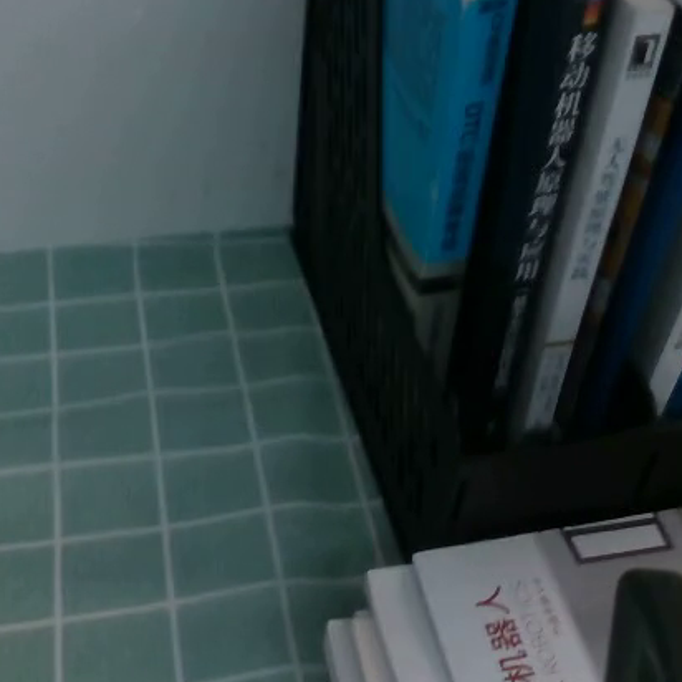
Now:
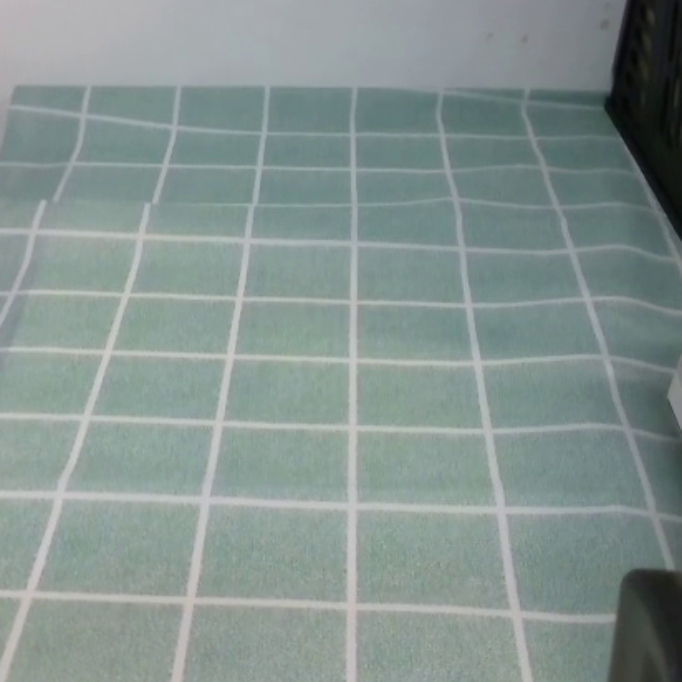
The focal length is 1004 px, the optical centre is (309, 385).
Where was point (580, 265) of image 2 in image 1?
[262, 464]
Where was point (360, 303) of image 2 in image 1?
[63, 542]
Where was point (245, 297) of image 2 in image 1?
out of view
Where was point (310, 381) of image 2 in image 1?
[18, 655]
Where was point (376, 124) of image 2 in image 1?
[75, 287]
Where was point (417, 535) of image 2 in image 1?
out of view
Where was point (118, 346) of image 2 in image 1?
out of view
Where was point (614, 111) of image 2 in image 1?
[297, 245]
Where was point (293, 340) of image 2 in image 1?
[0, 603]
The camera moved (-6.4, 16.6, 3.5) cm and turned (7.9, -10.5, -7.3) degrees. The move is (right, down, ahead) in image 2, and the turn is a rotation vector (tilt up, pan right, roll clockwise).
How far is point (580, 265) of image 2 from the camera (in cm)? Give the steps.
Match in image 1: (262, 464)
Lens distortion: small
With the camera's turn undone = (262, 464) rotated by (-7.9, 10.5, 7.3) degrees = (429, 612)
Disparity in y = 612 - 265 = 347 px
Pixels from centre = 612 - 385 = 227 px
Depth = (focal length * move down - pixels from centre * move ahead) / disparity = (1004 * 16.6 - 227 * 3.5) / 347 = (16666.4 - 794.5) / 347 = 15871.9 / 347 = 45.7 cm
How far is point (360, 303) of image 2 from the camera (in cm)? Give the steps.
Match in image 1: (63, 542)
Lens distortion: small
With the camera's turn undone = (63, 542) rotated by (-7.9, 10.5, 7.3) degrees = (221, 660)
Disparity in y = 660 - 303 = 357 px
Pixels from centre = 660 - 385 = 275 px
Depth = (focal length * move down - pixels from centre * move ahead) / disparity = (1004 * 16.6 - 275 * 3.5) / 357 = (16666.4 - 962.5) / 357 = 15703.9 / 357 = 44.0 cm
